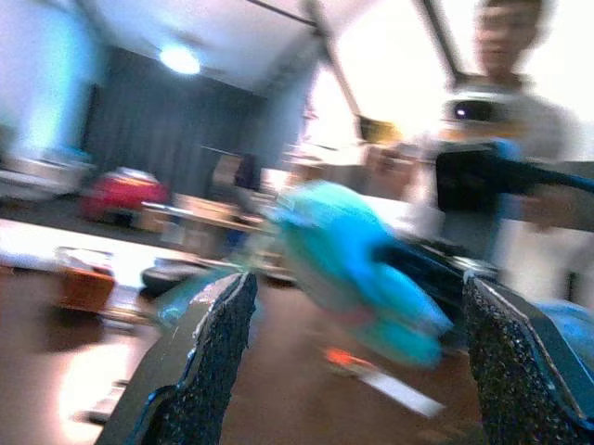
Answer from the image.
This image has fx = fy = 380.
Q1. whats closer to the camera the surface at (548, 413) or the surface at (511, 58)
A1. the surface at (548, 413)

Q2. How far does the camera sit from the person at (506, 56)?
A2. about 90.9 cm

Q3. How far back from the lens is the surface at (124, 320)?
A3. about 48.7 cm

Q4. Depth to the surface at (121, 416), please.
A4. about 6.2 cm

